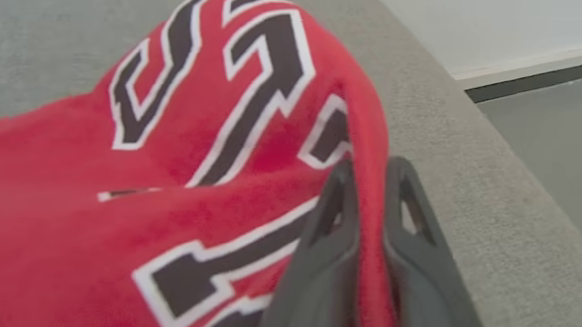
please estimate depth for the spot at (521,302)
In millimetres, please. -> The spot at (521,302) lies at roughly 167 millimetres from the camera.
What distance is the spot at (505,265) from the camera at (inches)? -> Looking through the camera, the spot at (505,265) is about 7.0 inches away.
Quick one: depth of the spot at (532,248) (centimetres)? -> The estimated depth of the spot at (532,248) from the camera is 18.5 centimetres.
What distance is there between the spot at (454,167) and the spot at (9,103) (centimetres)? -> The 3D distance between the spot at (454,167) and the spot at (9,103) comes to 18.6 centimetres.
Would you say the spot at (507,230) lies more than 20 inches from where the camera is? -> nope
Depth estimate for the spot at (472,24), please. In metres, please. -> The z-distance from the camera to the spot at (472,24) is 0.564 metres.
